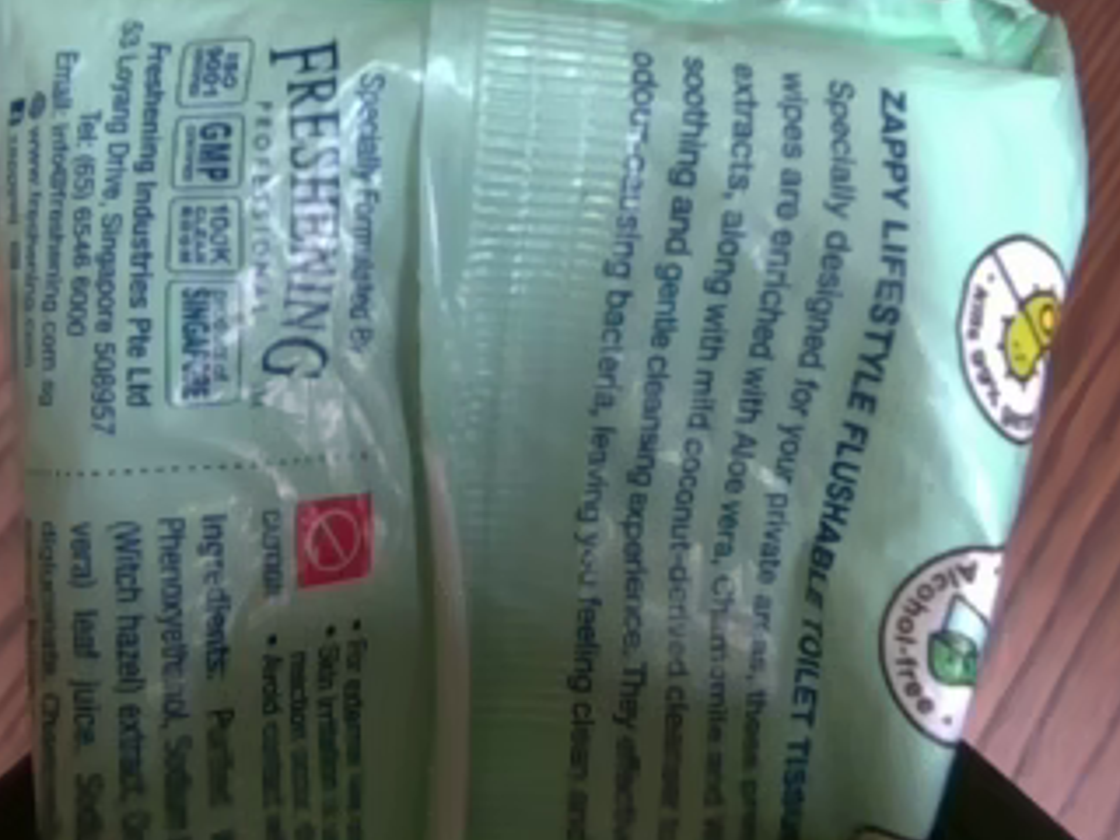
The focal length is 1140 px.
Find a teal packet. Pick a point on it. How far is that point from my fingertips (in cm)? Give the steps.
Where the fingertips would meet: pixel (466, 746), depth: about 9.5 cm
Teal packet: pixel (537, 239), depth: about 6.8 cm
Forward = object depth - fingertip depth = 6.8 - 9.5 = -2.7 cm
Right of the fingertips: about 0.5 cm
Down from the fingertips: about -4.0 cm
Straight-line distance = sqrt(forward^2 + right^2 + down^2) = sqrt((-2.7)^2 + 0.5^2 + (-4.0)^2) = 4.9 cm
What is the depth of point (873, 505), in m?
0.068
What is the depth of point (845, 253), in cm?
6.8
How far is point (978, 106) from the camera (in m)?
0.070
